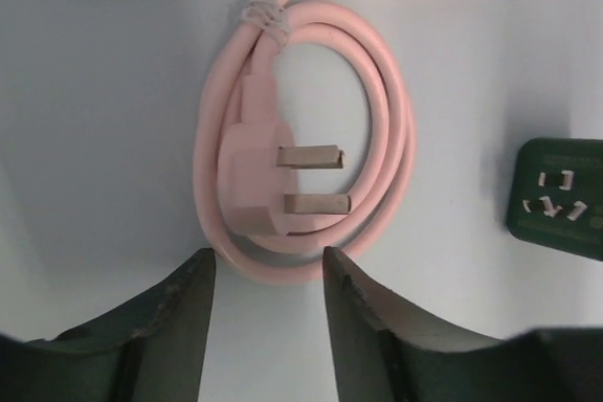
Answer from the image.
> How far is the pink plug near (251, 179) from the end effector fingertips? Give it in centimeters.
The distance separating the pink plug near (251, 179) from the fingertips is 4 cm.
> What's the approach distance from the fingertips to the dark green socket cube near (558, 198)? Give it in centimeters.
Depth-wise, along the approach, the dark green socket cube near (558, 198) lies in front of the fingers by 5 cm.
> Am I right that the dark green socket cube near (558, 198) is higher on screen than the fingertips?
Yes.
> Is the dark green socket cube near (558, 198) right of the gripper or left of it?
Relative to the gripper, the dark green socket cube near (558, 198) is on the right.
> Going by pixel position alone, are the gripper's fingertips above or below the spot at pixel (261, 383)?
In the frame, the gripper's fingertips are above the spot at pixel (261, 383).
